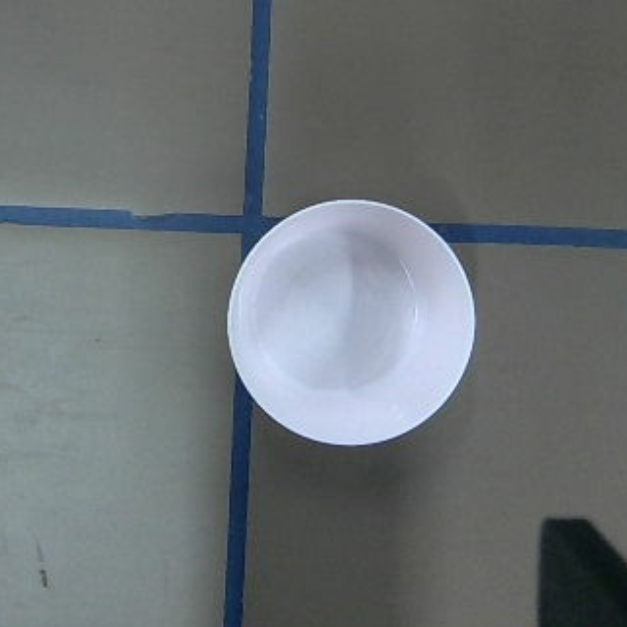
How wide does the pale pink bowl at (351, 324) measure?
About 11.8 cm across.

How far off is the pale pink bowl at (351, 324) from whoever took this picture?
Estimated at 47.4 cm.

